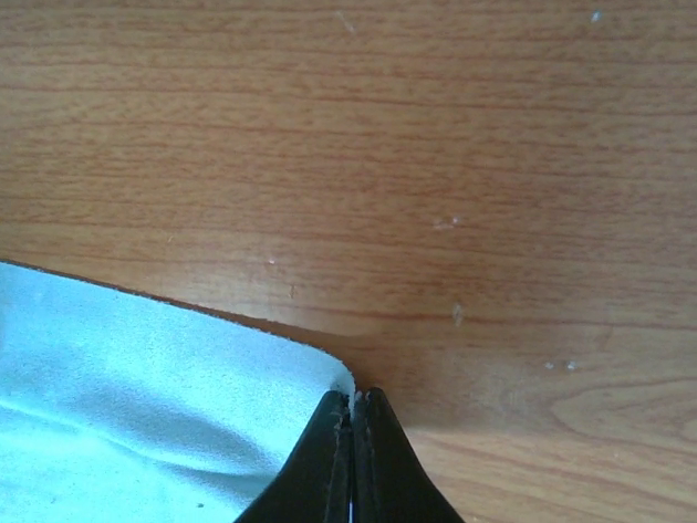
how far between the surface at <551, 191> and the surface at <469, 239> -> ~0.017 meters
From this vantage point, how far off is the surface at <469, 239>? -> ~0.082 meters
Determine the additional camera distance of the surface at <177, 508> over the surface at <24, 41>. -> ~0.030 meters
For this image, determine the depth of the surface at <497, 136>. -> ~0.076 meters
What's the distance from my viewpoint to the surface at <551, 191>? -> ~0.077 meters
